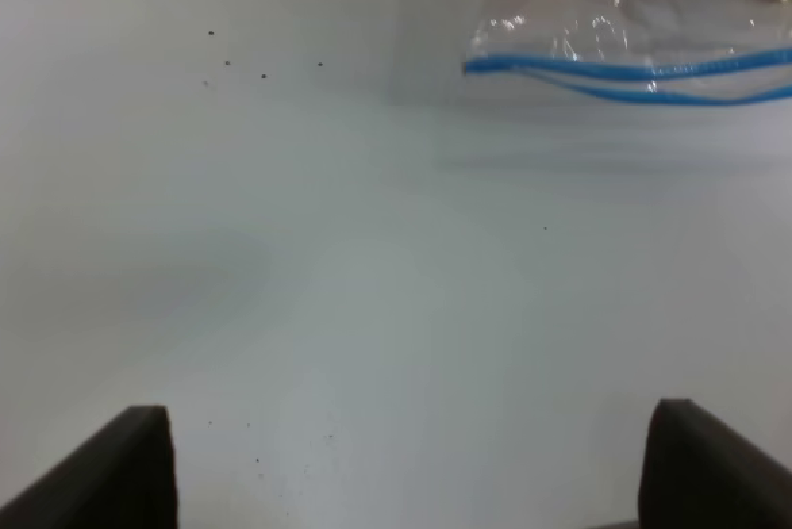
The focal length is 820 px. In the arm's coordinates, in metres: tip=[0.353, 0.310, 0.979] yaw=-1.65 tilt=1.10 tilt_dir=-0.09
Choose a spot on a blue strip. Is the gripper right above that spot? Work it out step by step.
Blue strip: at (598, 71)
Going straight down, the gripper lands: below the image
Offset right in the image ≈ 0.121 m
Offset up in the image ≈ 0.327 m
Image right, in the arm's axes = (cos(yaw), sin(yaw)) = (cos(-1.65), sin(-1.65)) = (-0.079, -0.997)
Image up, in the arm's axes = (-sin(yaw), cos(yaw)) = (0.997, -0.079)
Move = offset right × image right + offset up × image up = 0.121 × (-0.079, -0.997) + 0.327 × (0.997, -0.079) = (0.316, -0.146) m
Target = tip + move = (0.353, 0.310) + (0.316, -0.146) = (0.669, 0.164) m
Distance to move = √(0.316² + (-0.146)²) = 0.348 m
Lined up (within 0.02 m)? 0.348 ≥ 0.02, so no
